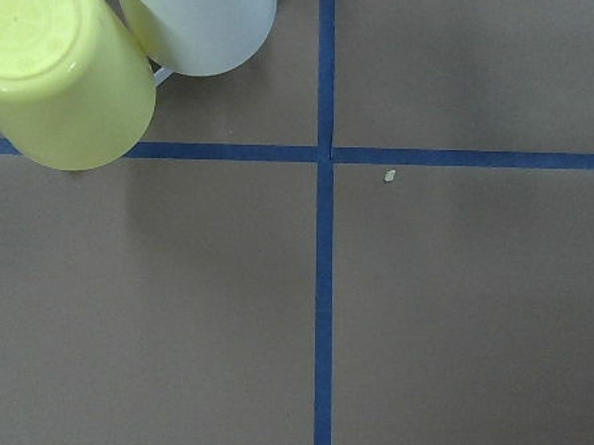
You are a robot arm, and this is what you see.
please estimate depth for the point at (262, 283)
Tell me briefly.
0.359 meters or so.
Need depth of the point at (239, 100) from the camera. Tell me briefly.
Its depth is about 0.371 meters.
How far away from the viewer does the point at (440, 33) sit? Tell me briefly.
I'd say 0.384 meters.
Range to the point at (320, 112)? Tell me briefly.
Around 0.374 meters.
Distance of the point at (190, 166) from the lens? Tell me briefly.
Approximately 0.365 meters.
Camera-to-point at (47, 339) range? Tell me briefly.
Depth: 0.347 meters.
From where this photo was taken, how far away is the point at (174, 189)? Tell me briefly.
0.362 meters or so.
